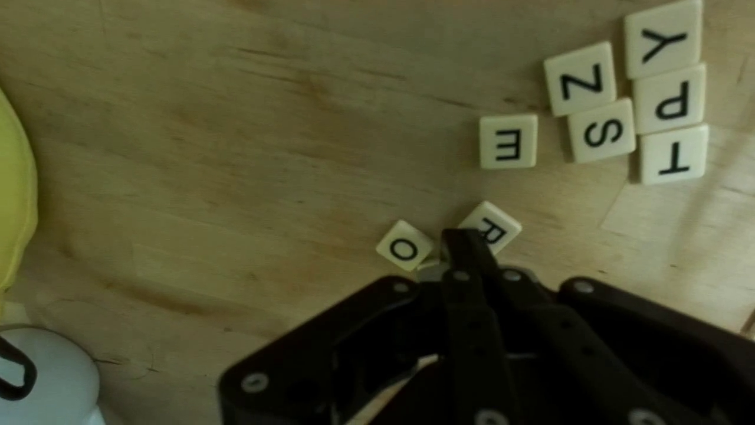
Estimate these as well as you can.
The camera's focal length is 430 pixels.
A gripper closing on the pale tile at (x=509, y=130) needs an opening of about 19 millimeters.
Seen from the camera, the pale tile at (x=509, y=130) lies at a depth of 145 millimeters.
